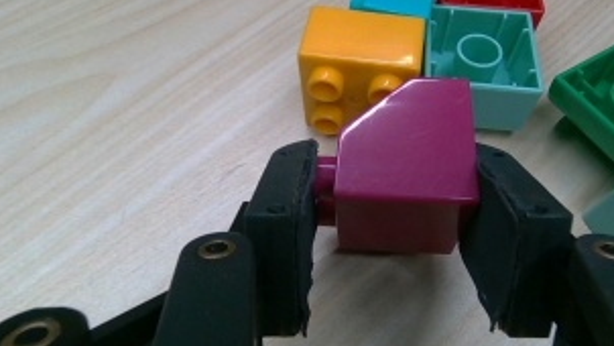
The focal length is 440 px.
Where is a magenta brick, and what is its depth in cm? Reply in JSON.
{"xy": [403, 169], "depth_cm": 8.7}
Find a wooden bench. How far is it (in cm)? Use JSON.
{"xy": [104, 45], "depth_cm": 15.8}
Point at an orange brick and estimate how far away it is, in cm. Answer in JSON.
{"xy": [356, 62], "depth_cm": 11.3}
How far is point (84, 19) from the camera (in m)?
0.165
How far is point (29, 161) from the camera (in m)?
0.134
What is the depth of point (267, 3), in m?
0.170
